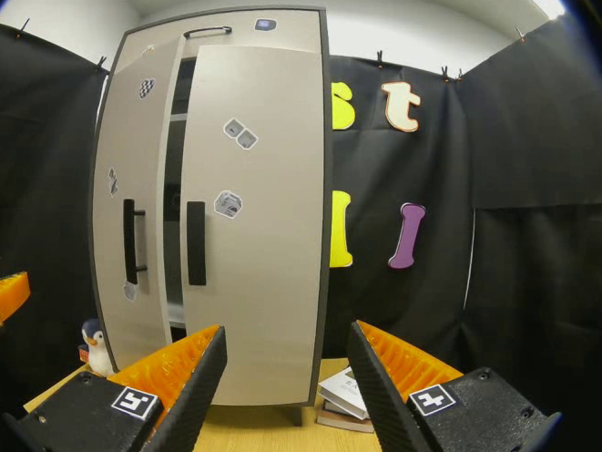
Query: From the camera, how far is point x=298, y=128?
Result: It's 46.8 centimetres away.
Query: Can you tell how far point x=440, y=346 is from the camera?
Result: Roughly 109.9 centimetres.
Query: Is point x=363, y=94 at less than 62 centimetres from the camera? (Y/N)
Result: N
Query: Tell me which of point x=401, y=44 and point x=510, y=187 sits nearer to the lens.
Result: The nearer one is point x=510, y=187.
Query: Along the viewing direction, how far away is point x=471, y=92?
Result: Close to 104.6 centimetres.
